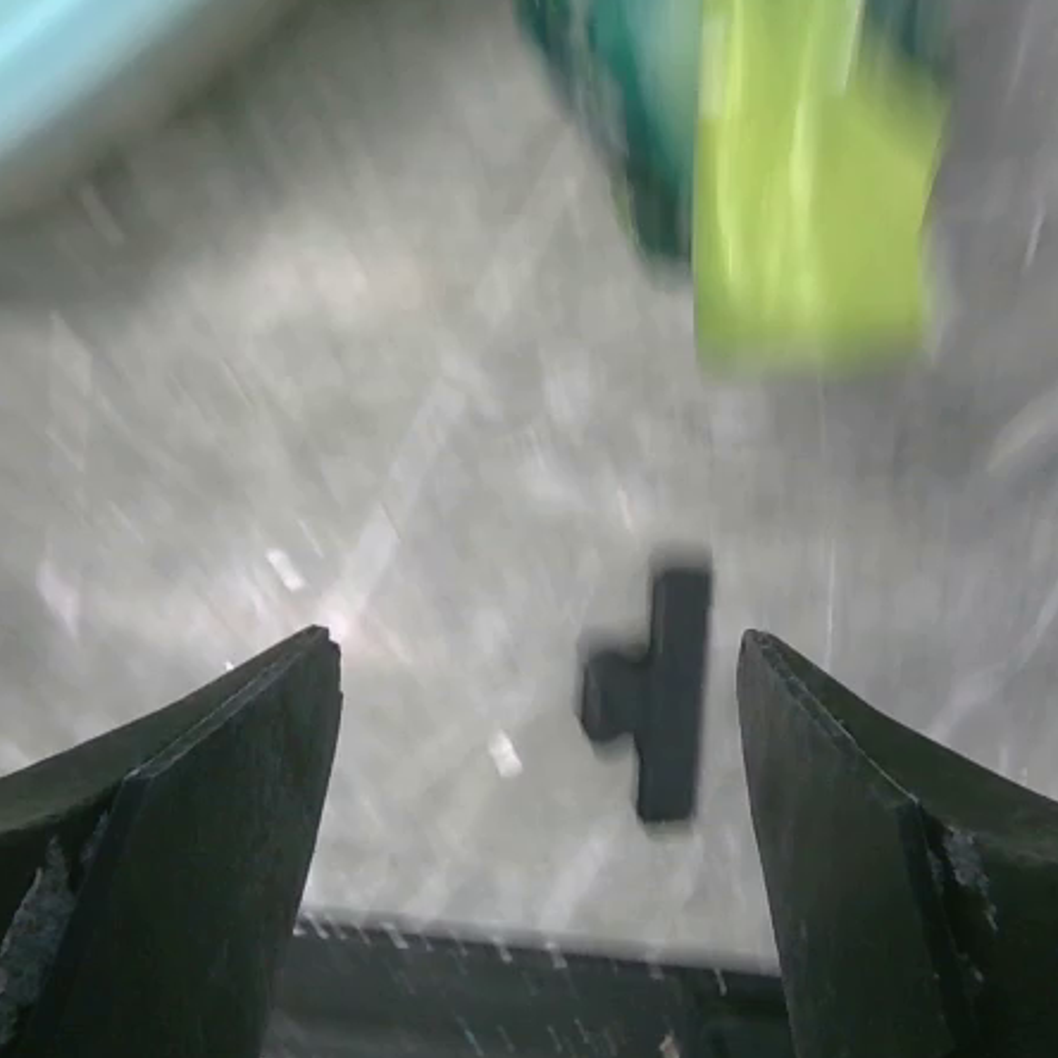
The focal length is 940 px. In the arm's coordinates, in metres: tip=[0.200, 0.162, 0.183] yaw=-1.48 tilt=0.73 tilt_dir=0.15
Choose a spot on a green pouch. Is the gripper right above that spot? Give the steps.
Green pouch: pixel (823, 108)
Spot straight below the gripper: (586, 507)
Offset right in the image: about 0.047 m
Offset up in the image: about 0.088 m
Image right, in the arm's axes = (cos(yaw), sin(yaw)) = (cos(-1.48), sin(-1.48)) = (0.091, -0.996)
Image up, in the arm's axes = (-sin(yaw), cos(yaw)) = (0.996, 0.091)
Move = offset right * image right + offset up * image up = 0.047 * (0.091, -0.996) + 0.088 * (0.996, 0.091) = (0.092, -0.039) m
Target = tip + move = (0.200, 0.162) + (0.092, -0.039) = (0.292, 0.123) m
Length of the move = sqrt(0.092^2 + (-0.039)^2) = 0.100 m
Lined up (within 0.02 m)? 0.100 >= 0.02, so no
